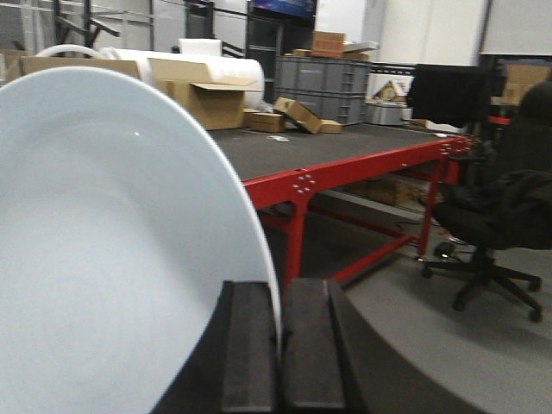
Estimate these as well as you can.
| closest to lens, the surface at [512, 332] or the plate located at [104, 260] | the plate located at [104, 260] |
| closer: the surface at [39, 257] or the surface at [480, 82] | the surface at [39, 257] |
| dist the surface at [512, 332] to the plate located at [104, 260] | 2.18 m |
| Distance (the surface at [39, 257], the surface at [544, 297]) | 2.60 m |
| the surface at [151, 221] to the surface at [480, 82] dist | 2.57 m |
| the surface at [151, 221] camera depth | 0.16 m |
